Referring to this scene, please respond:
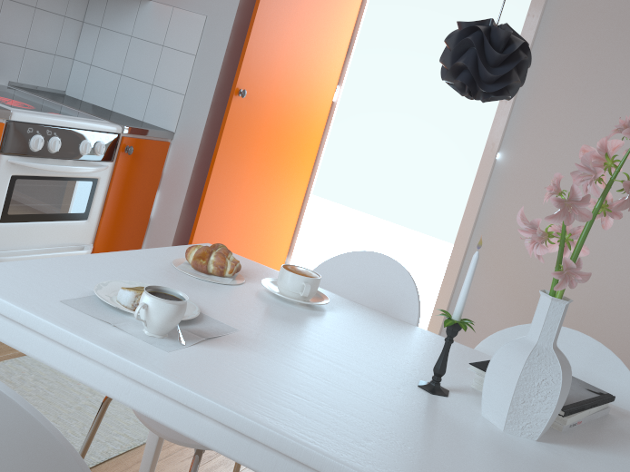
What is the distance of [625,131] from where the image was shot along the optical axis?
1.27 m

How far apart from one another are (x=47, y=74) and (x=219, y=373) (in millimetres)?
2962

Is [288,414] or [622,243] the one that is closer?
[288,414]

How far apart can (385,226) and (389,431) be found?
632 inches

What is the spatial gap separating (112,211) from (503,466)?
260cm

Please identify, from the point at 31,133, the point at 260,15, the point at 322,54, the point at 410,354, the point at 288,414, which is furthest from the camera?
the point at 322,54

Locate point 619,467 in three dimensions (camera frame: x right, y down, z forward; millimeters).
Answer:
(510, 388, 1349)

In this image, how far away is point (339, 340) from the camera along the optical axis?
1.60 m

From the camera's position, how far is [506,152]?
3989mm

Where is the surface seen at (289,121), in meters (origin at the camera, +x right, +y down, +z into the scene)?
(-0.13, -0.58, 4.01)

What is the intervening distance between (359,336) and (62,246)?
1973 mm

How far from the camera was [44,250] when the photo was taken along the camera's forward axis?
10.5 ft

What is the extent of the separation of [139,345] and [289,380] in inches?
9.5

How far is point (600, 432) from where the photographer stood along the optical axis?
4.93 feet

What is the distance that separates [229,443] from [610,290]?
3.07 meters

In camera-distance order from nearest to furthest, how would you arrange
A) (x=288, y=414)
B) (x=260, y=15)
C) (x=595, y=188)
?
(x=288, y=414) → (x=595, y=188) → (x=260, y=15)

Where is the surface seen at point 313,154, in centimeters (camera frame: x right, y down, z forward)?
(-1, -44, 433)

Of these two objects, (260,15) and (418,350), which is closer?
(418,350)

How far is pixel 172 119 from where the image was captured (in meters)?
3.71

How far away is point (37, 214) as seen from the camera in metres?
3.11

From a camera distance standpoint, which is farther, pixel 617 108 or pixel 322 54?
pixel 322 54

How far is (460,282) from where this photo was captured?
162 inches

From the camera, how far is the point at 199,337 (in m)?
1.38
